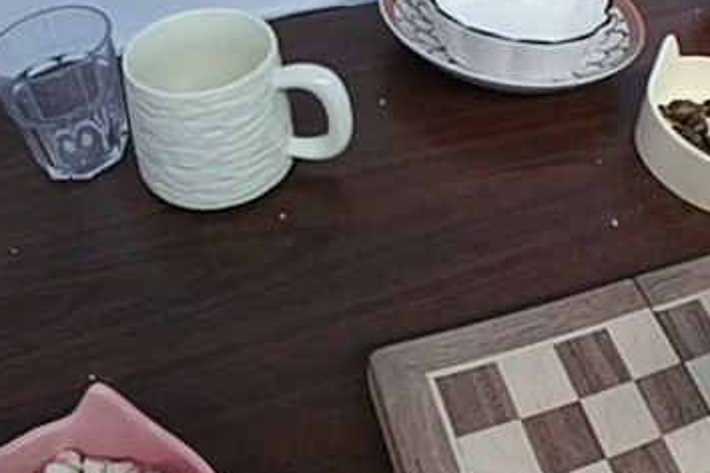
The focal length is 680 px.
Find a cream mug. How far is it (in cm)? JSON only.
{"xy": [209, 47], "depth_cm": 41.1}
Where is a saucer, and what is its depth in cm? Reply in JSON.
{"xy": [406, 5], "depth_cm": 49.9}
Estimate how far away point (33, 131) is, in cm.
39.9
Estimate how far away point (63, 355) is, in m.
0.333
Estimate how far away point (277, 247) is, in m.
0.381
